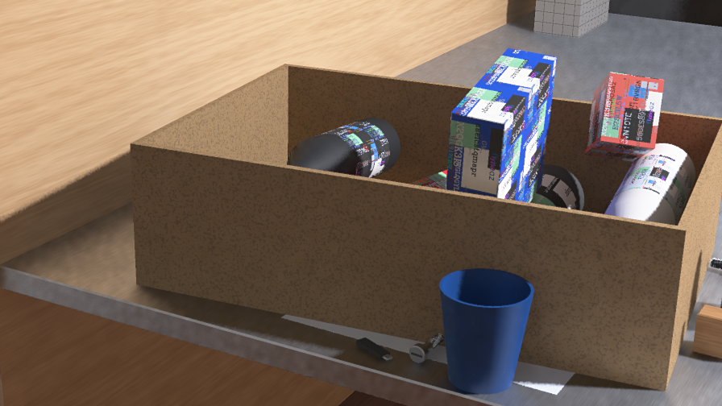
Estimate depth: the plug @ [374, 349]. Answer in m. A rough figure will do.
1.3
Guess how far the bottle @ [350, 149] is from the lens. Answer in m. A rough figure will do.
1.5
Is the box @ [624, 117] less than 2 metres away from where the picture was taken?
Yes.
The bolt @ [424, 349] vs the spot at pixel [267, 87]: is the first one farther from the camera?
No.
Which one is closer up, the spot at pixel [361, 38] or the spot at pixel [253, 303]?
spot at pixel [253, 303]
